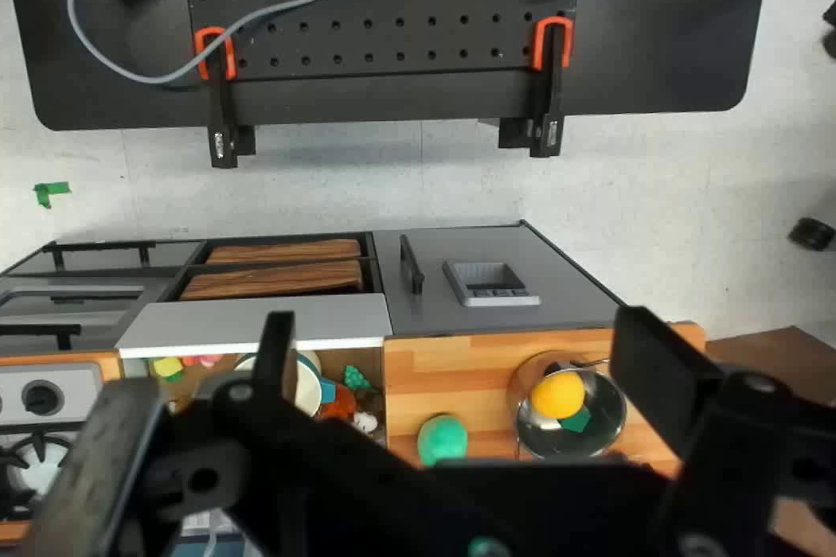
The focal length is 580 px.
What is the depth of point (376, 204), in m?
1.263
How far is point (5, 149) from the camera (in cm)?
120.6
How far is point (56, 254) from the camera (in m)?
1.135
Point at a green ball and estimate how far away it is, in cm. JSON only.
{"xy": [442, 442], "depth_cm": 72.3}
